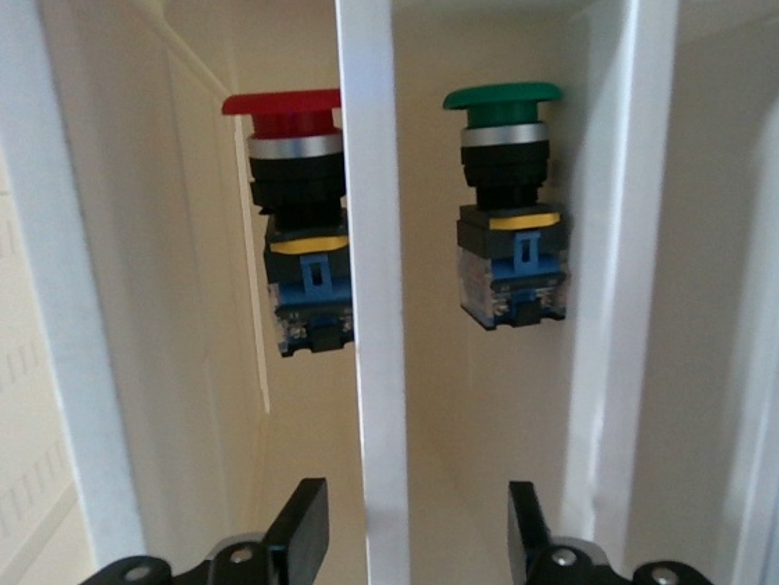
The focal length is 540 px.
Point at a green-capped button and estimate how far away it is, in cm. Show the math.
Location: (497, 104)
Endpoints: (446, 109), (550, 100)
Apparent size = √((550 - 446)² + (109 - 100)²) = 104 px
Physical size ≈ 3.3 cm
Depth = focal length × physical size / apparent size = 540 × 3.3 / 104 = 17.1 cm
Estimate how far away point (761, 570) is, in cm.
19.6
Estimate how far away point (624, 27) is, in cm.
12.9
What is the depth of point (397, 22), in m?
0.165
